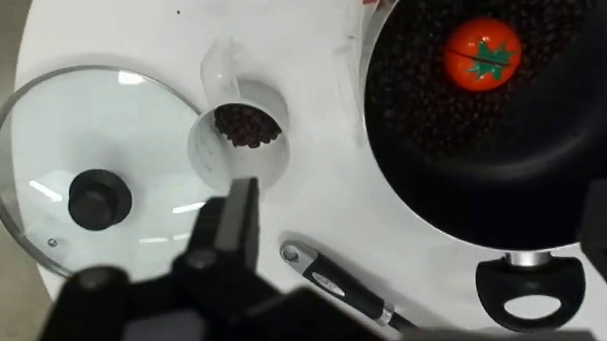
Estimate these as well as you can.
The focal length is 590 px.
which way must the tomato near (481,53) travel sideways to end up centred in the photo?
left

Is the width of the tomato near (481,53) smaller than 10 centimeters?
Yes.

